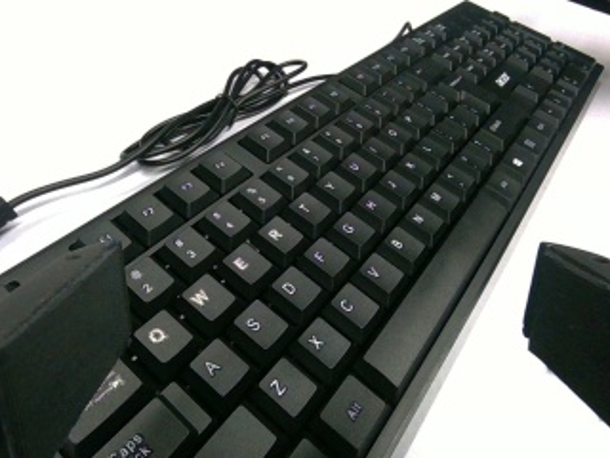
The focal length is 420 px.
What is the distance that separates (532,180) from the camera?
8.79 inches

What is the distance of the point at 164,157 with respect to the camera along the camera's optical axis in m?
0.20

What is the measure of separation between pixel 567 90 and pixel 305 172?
8.90 inches

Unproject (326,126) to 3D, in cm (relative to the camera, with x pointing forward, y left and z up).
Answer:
(21.4, -1.1, 5.3)

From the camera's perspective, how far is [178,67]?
0.843 ft

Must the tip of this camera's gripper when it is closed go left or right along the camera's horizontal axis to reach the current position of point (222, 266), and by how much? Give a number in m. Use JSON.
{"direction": "left", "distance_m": 0.035}

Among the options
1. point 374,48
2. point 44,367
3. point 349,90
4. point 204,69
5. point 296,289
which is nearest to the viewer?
point 44,367

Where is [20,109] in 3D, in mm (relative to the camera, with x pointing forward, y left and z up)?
(206, 147, 61)

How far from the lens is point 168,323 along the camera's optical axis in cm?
12.9

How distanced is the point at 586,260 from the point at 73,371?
0.303 feet

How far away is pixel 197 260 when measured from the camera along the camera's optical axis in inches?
5.69

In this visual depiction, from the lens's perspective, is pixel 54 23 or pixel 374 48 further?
pixel 374 48

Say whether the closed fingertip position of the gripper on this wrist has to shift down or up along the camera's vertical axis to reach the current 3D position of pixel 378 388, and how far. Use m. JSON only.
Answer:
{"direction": "down", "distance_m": 0.044}

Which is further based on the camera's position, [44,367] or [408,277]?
[408,277]

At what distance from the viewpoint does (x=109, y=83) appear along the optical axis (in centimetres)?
23.5

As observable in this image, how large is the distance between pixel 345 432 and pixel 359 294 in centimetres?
4.7

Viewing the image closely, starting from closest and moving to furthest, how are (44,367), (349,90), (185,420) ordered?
(44,367)
(185,420)
(349,90)

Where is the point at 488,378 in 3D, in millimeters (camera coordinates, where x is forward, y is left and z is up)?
(159, -70, -57)

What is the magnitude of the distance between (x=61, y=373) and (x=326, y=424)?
0.08 metres

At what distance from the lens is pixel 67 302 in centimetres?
6.4

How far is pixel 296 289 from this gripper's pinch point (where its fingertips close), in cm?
3.6

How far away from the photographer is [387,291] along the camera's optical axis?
154mm

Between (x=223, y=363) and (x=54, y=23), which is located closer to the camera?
(x=223, y=363)

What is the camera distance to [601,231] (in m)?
0.23

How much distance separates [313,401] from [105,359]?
0.07m

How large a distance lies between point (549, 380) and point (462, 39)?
248mm

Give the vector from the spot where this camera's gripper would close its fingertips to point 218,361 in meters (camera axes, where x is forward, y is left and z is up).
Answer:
(0.011, 0.032, -0.033)
